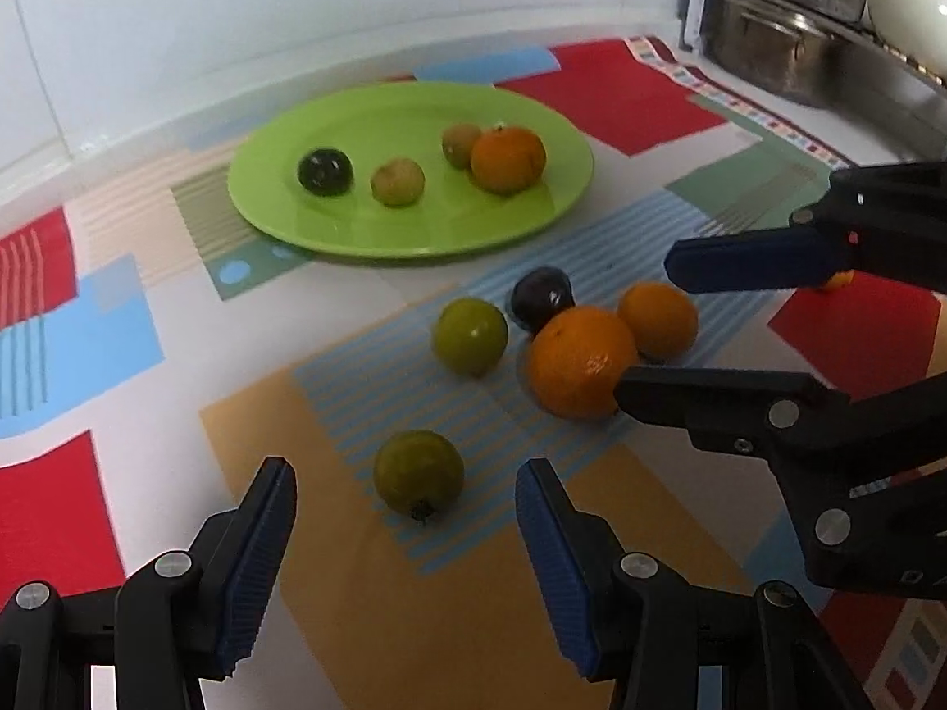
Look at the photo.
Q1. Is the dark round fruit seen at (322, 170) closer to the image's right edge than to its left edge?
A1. no

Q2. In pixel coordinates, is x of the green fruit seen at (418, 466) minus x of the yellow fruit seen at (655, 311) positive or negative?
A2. negative

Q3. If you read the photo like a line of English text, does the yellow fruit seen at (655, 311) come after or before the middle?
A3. after

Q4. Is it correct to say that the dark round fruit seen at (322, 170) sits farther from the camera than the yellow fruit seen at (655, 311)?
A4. yes

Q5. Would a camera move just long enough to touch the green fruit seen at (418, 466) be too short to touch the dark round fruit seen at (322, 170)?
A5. yes

